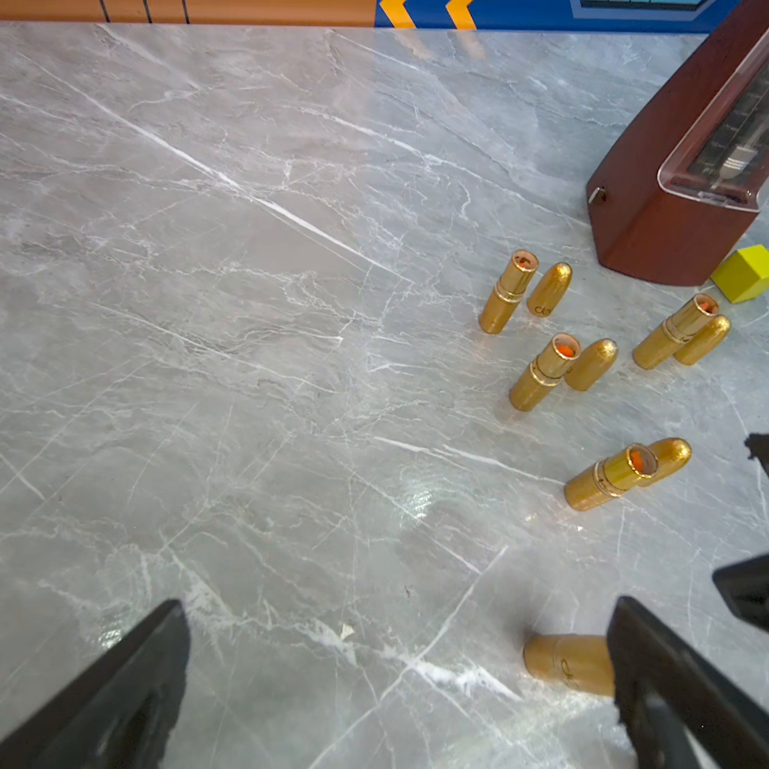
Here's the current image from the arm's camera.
Query: What distance separates the capped lipstick at pixel [565, 656] from the camera? I need it in centimetres. No need to be exact. Leave out the unit.
Result: 18
Query: Exercise: find the lateral displacement from the fingertips to the capped lipstick at pixel [565, 656]. I need it in centimetres. No need to be exact. Leave out the unit. Positive means right.
Result: +7
Query: Does the hand have to go higher or lower in its camera image to point at the capped lipstick at pixel [565, 656]?
Result: down
